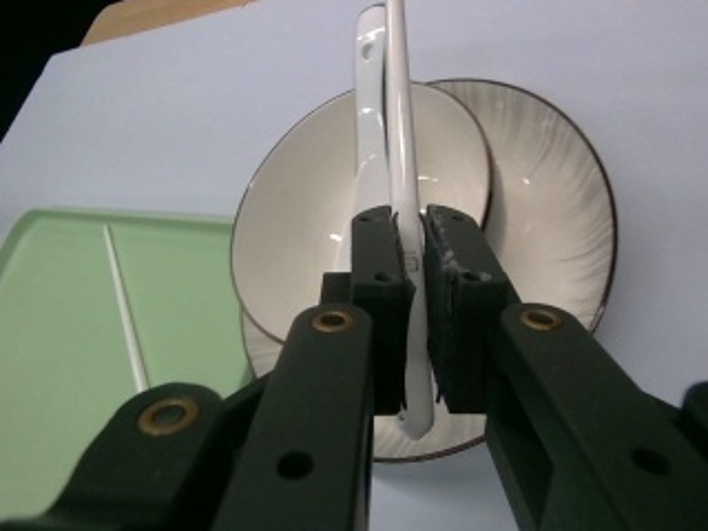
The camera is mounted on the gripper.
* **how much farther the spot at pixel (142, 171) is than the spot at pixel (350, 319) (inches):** 13.9
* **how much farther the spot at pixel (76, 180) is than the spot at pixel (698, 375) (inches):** 13.1
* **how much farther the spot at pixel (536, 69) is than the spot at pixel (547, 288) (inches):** 2.1
